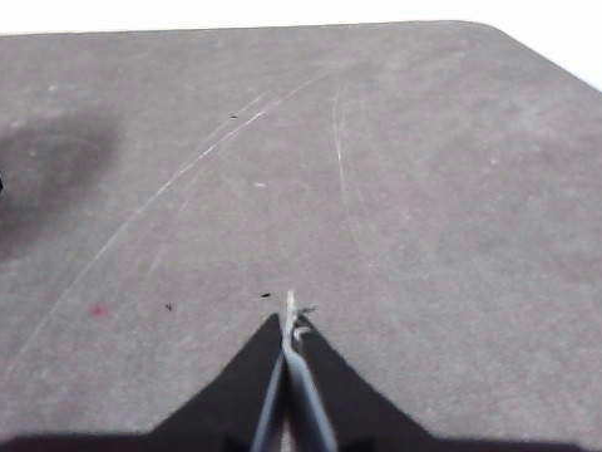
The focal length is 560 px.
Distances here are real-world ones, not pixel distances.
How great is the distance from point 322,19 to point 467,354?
22.43 inches

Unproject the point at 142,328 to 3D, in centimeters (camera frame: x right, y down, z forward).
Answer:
(-8.0, 5.2, 28.6)

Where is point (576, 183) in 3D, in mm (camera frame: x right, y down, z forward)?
(198, -30, 414)

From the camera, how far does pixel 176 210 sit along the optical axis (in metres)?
0.375

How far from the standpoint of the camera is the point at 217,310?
0.976 ft

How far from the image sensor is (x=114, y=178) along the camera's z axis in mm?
406

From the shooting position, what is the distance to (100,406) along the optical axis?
24.7cm

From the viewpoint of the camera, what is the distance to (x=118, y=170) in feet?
1.366

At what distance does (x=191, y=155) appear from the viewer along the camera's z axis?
438 millimetres

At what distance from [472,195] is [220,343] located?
214 mm

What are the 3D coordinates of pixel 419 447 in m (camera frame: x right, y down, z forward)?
(0.012, 0.022, 0.058)

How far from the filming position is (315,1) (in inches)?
28.45

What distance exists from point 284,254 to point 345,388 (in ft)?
0.804

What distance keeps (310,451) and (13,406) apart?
7.89 inches

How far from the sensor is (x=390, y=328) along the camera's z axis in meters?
0.290

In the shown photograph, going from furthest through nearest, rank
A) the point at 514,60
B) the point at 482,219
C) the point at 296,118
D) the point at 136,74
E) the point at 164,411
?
the point at 514,60 → the point at 136,74 → the point at 296,118 → the point at 482,219 → the point at 164,411

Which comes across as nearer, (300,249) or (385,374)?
(385,374)

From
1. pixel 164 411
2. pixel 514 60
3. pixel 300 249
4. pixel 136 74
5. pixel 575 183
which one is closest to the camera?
pixel 164 411

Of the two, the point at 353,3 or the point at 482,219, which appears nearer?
the point at 482,219

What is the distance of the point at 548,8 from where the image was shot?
0.766 metres

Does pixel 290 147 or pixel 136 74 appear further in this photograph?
pixel 136 74

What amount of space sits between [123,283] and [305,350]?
229 mm

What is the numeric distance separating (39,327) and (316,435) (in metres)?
0.239
